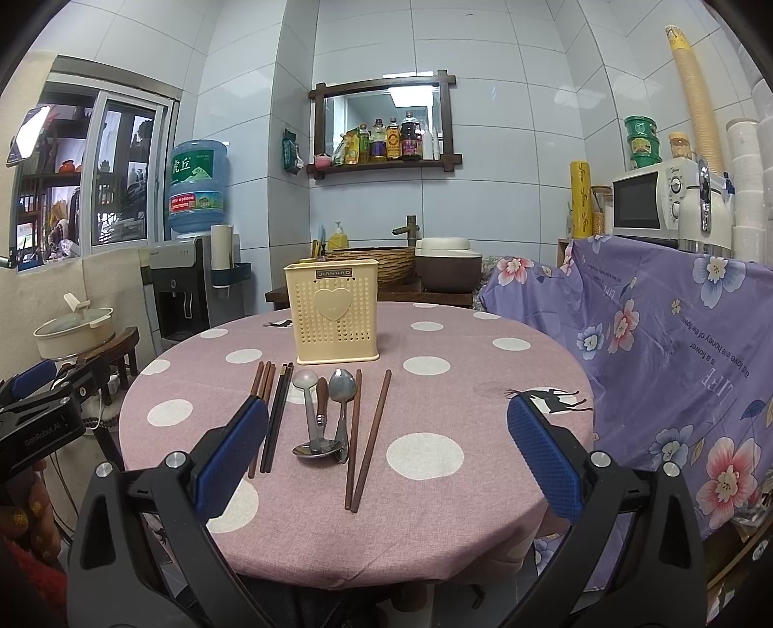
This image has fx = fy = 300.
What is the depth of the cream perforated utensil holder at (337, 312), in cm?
45.7
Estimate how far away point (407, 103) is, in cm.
124.3
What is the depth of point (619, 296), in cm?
71.1
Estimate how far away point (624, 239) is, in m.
0.710
